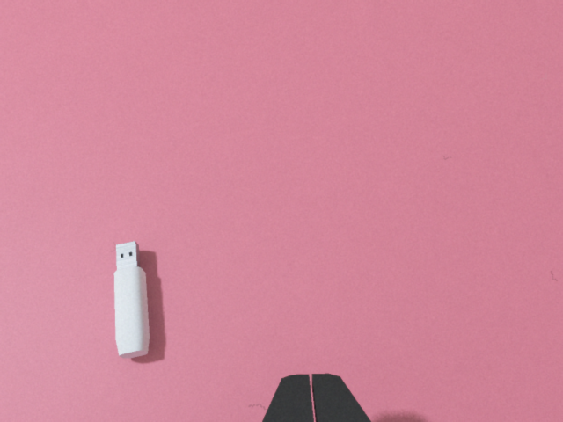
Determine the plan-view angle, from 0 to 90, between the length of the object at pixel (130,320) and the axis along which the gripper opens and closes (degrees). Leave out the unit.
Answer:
80
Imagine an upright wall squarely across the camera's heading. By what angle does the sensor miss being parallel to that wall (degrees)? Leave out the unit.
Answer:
62
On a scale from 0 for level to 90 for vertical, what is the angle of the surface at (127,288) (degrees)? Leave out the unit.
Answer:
1
